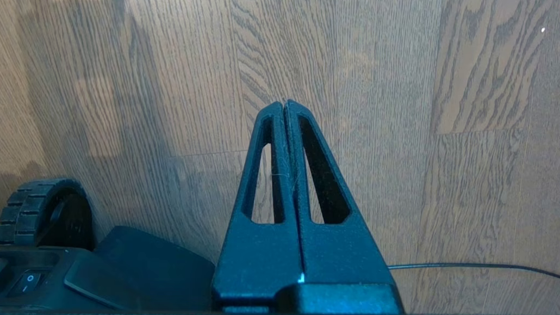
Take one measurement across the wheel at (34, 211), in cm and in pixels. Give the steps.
Real span: about 12.8 cm
Edges: (2, 209), (91, 215)
Apparent span = sqrt((91 - 2)^2 + (215 - 209)^2) = 89 px
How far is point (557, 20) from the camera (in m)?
0.415
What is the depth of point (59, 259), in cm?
36.5
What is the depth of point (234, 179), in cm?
52.9
